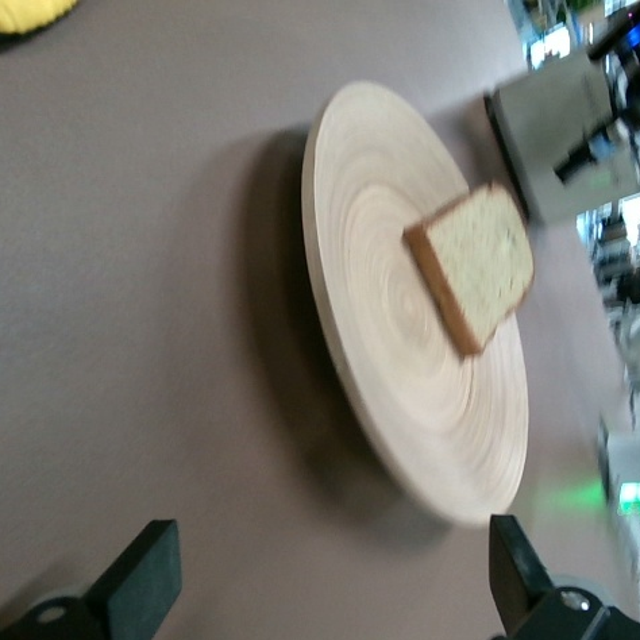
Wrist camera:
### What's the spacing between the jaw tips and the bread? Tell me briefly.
Around 309 mm, I'd say.

